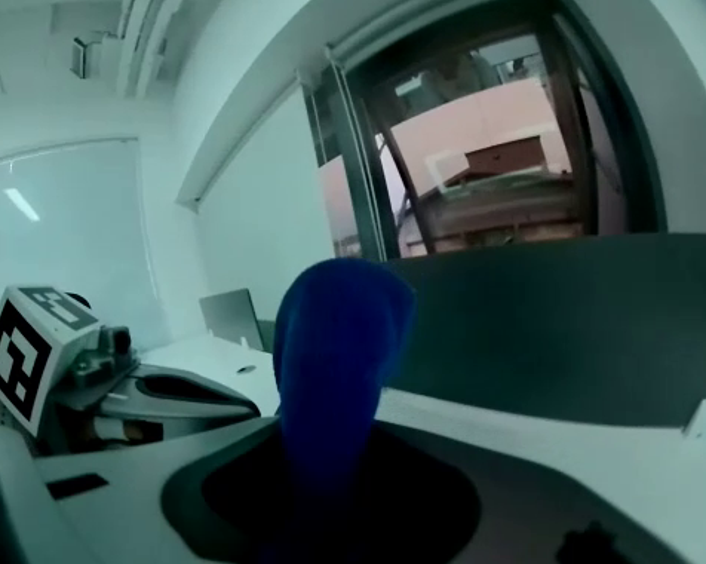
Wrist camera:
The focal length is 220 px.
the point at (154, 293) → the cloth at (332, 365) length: 1.69 meters.
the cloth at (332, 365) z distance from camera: 0.08 meters.
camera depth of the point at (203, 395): 0.14 meters.
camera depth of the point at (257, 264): 0.98 meters.
